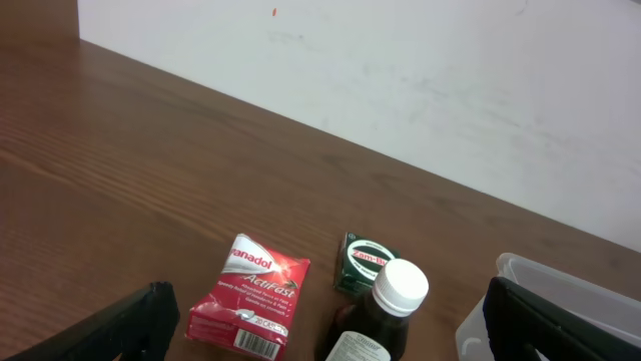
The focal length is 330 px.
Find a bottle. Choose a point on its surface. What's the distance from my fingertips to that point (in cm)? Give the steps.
Where the fingertips would meet: pixel (319, 296), depth ≈ 9.5 cm
Bottle: pixel (371, 325), depth ≈ 20.4 cm
Ahead = object depth − fingertip depth = 20.4 − 9.5 = 10.9 cm
Right of the fingertips ≈ 3.1 cm
Down from the fingertips ≈ 5.7 cm
Straight-line distance = √(ahead² + right² + down²) = √(10.9² + 3.1² + 5.7²) = 12.7 cm
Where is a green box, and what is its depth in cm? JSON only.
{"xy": [364, 257], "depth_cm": 33.2}
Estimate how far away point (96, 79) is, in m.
0.521
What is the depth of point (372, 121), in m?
0.608
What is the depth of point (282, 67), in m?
0.591
